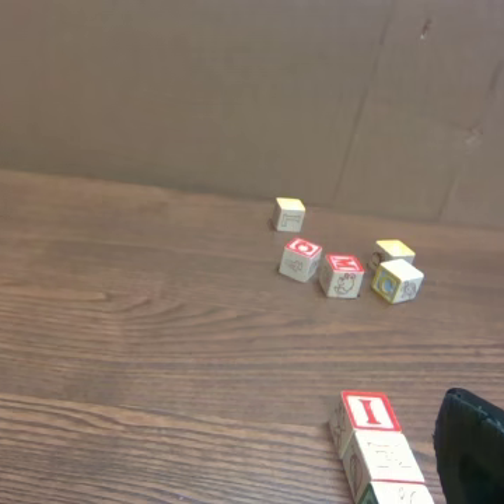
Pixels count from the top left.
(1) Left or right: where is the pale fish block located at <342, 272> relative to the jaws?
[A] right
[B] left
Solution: A
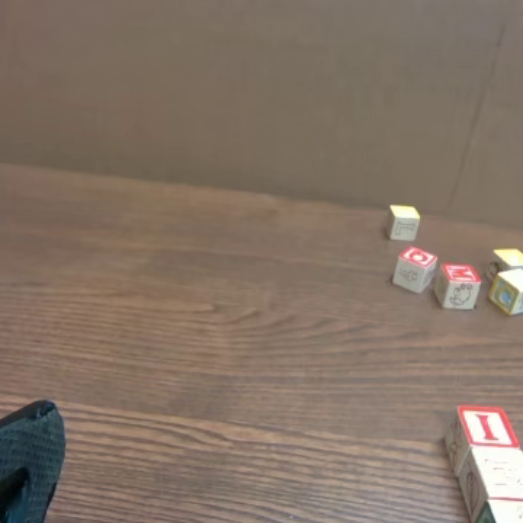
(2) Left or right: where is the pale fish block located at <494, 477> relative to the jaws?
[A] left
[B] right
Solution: B
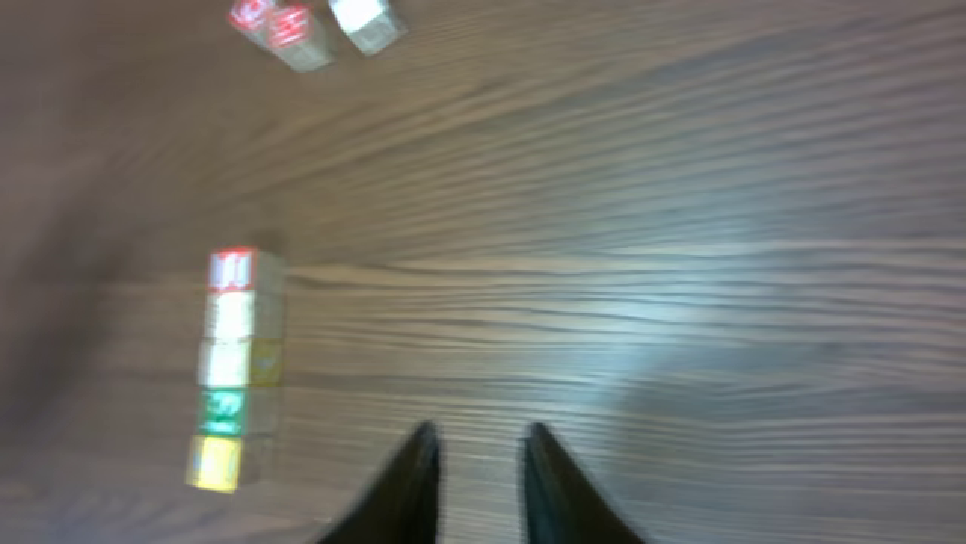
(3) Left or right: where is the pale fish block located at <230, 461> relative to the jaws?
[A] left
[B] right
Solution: A
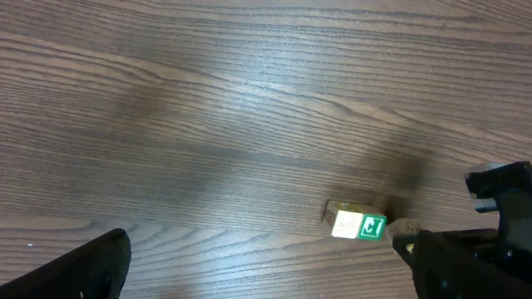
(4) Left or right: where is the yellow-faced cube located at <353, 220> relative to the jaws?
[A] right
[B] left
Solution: A
